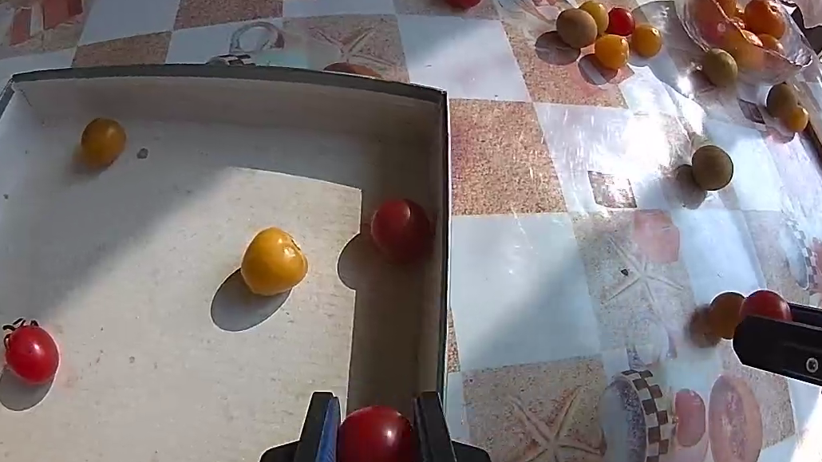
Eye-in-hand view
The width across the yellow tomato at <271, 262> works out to 2.5 centimetres.
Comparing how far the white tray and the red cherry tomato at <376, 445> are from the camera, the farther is the white tray.
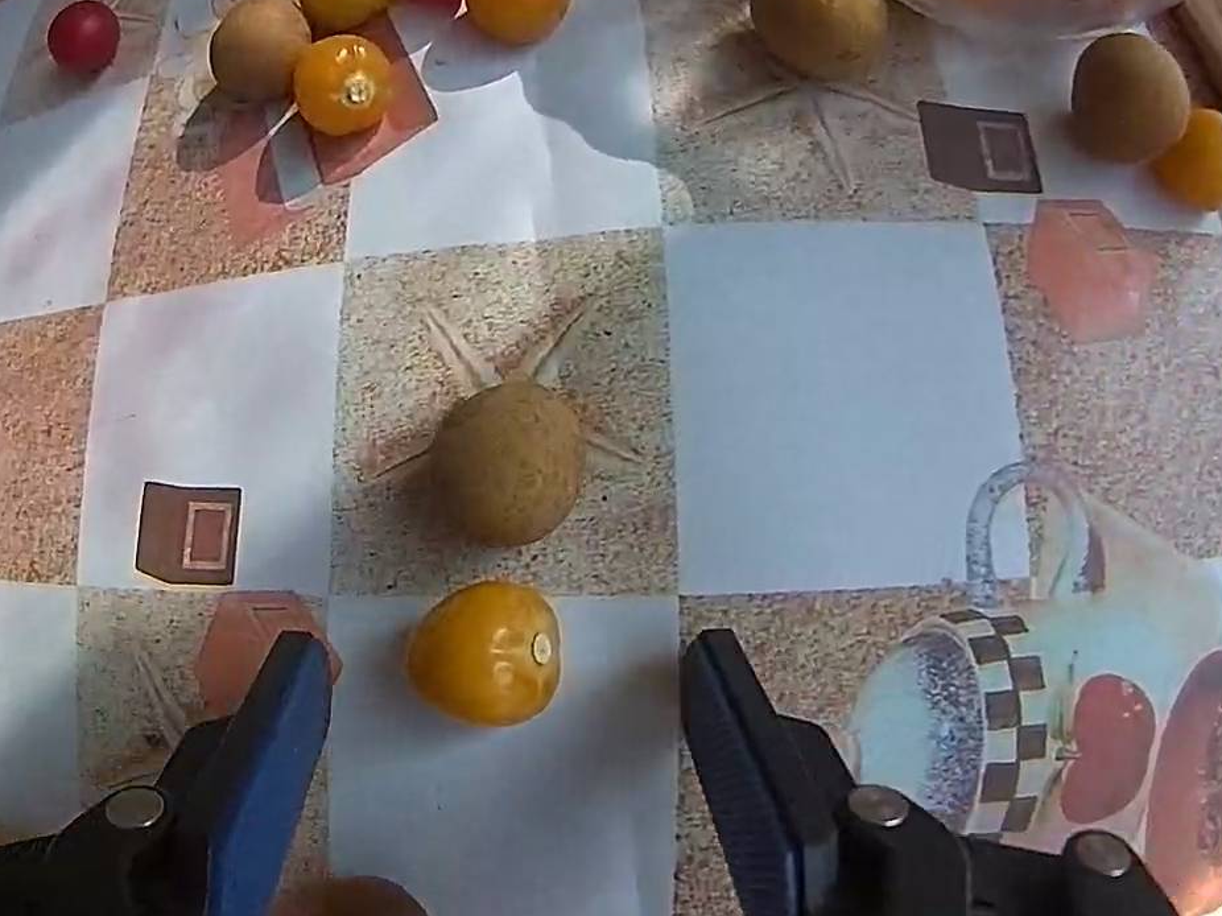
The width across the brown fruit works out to 2.4 centimetres.
